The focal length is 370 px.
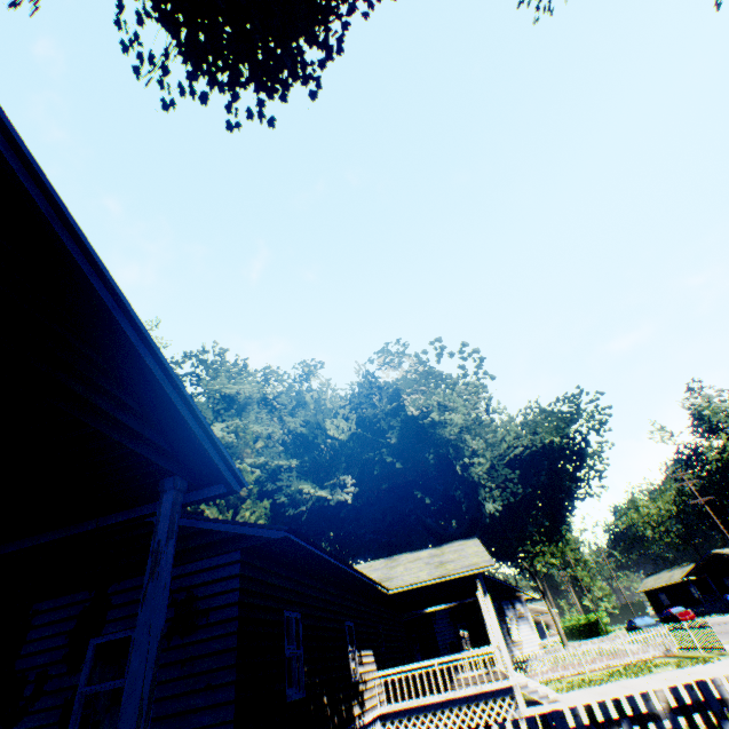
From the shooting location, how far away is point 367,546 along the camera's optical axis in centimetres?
3199

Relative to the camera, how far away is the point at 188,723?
5995 millimetres

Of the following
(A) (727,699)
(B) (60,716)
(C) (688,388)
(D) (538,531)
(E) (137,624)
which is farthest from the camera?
(C) (688,388)

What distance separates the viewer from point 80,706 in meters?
6.55

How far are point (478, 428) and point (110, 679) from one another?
789 inches

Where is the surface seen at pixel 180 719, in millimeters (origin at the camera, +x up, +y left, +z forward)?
(-5892, 3050, 6057)

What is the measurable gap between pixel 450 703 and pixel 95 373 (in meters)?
15.8

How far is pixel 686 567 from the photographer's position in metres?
60.4

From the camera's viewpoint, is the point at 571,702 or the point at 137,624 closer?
the point at 137,624

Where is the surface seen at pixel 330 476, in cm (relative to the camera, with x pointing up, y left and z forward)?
(-702, 213, 2274)

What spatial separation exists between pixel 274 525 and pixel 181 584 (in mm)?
2403

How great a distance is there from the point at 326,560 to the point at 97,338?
7.31 meters

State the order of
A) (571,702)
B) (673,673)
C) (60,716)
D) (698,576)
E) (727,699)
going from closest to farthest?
(727,699) < (60,716) < (571,702) < (673,673) < (698,576)

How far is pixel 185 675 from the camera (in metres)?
6.40

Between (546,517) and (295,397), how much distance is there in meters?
19.2

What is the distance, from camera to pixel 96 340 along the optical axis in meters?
3.97

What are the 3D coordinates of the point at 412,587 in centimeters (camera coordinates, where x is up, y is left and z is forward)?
(-894, -192, 1460)

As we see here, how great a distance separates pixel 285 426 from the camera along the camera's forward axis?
32486mm

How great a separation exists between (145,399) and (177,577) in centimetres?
514

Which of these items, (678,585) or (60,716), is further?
(678,585)

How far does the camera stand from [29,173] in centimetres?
319

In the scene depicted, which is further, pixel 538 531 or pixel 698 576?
pixel 698 576

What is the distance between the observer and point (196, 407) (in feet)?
14.8
